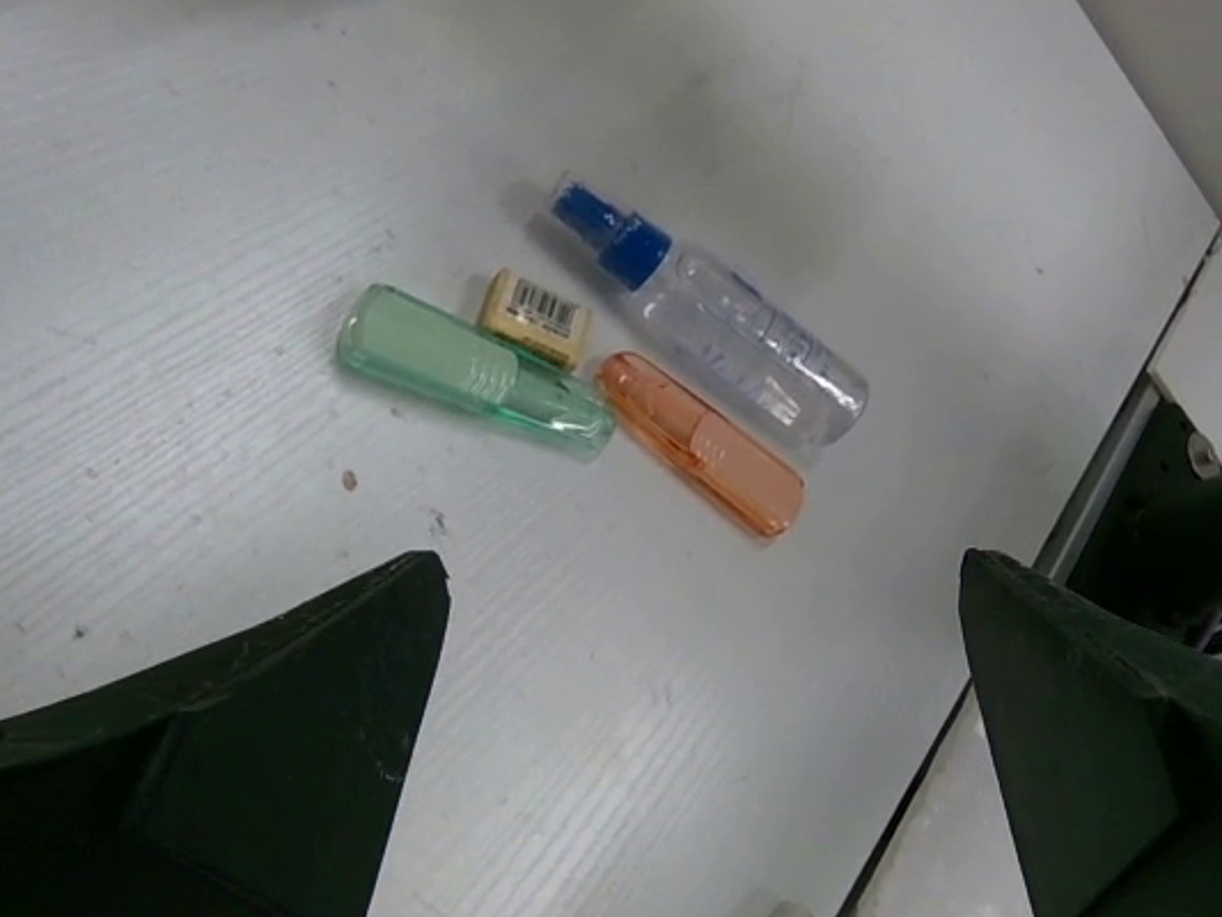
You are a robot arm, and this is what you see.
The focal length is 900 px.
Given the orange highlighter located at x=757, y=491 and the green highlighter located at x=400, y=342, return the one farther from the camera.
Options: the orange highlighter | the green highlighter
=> the orange highlighter
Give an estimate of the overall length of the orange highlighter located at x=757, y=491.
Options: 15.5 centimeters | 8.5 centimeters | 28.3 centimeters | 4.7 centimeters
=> 8.5 centimeters
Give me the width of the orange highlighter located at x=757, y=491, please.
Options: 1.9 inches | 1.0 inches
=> 1.0 inches
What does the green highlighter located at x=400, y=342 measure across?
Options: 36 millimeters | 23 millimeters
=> 23 millimeters
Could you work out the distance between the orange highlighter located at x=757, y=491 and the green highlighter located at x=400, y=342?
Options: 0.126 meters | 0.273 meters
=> 0.126 meters
